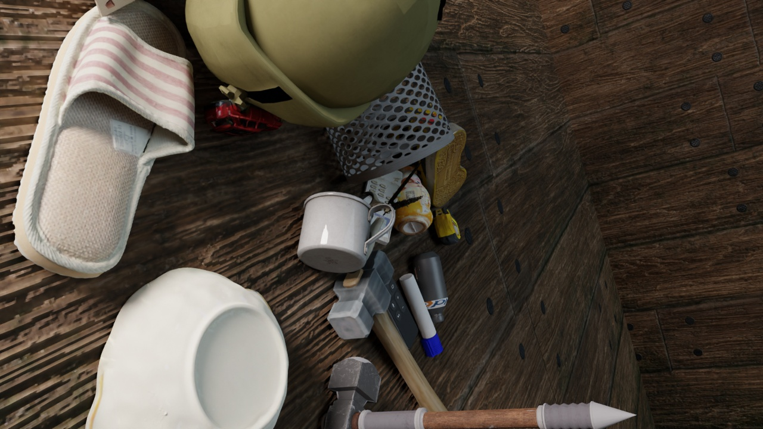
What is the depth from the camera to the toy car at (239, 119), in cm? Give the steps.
Edges: (206, 113), (282, 123)
Physical span across the line of sight ≈ 8.2 cm
Span in the image = √((282 - 206)² + (123 - 113)²) = 77 px
Focal length ≈ 550 px
Depth = focal length × physical span / span in the image = 550 × 8.2 / 77 = 58.6 cm
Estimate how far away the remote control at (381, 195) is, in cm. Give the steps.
Edges: (395, 170), (379, 245)
Physical span across the line of sight ≈ 11.0 cm
Span in the image = √((395 - 379)² + (245 - 170)²) = 77 px
Depth = focal length × physical span / span in the image = 550 × 11.0 / 77 = 78.6 cm
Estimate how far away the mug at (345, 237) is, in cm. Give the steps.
Edges: (301, 228), (391, 228)
Physical span across the line of sight ≈ 10.5 cm
Span in the image = 391 - 301 = 90 px
Depth = focal length × physical span / span in the image = 550 × 10.5 / 90 = 64.2 cm
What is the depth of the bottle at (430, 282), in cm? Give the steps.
Edges: (424, 252), (438, 322)
Physical span across the line of sight ≈ 11.3 cm
Span in the image = √((438 - 424)² + (322 - 252)²) = 71 px
Depth = focal length × physical span / span in the image = 550 × 11.3 / 71 = 87.5 cm
